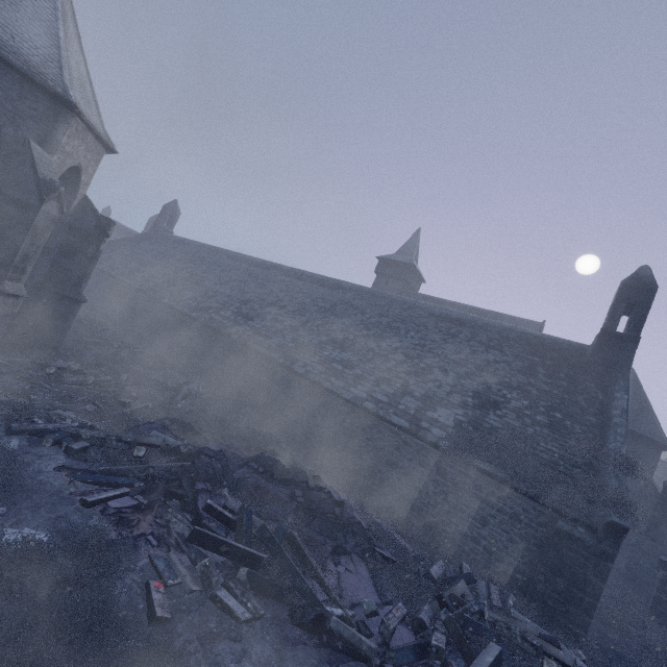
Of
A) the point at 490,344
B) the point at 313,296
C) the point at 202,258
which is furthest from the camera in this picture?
the point at 202,258

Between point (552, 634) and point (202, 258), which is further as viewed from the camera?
point (202, 258)

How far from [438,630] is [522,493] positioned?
4880 mm

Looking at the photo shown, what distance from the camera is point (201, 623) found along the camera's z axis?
465 centimetres

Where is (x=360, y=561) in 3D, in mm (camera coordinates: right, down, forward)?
(575, 4926, 7215)

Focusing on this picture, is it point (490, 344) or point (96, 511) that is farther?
point (490, 344)

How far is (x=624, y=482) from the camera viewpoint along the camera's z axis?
30.0 ft

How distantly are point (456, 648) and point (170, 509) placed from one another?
601 centimetres

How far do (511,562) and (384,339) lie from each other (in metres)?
9.69

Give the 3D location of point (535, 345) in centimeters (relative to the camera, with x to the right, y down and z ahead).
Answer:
(922, 55, 1524)

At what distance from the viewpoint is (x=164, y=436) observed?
337 inches

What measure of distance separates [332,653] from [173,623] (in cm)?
247

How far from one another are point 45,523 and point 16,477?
1.42 metres

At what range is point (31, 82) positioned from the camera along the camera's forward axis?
28.0 feet

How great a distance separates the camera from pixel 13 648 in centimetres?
319

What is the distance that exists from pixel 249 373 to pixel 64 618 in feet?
41.4

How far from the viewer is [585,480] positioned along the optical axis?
9.19 metres

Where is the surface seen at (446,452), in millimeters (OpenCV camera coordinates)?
(3518, 3712, 10375)

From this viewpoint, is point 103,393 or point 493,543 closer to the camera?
point 493,543

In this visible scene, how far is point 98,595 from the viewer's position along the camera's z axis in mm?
4082

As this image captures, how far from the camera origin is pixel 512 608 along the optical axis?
7977 millimetres

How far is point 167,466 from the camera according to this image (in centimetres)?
745

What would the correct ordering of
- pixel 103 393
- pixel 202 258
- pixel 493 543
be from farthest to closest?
pixel 202 258 → pixel 103 393 → pixel 493 543
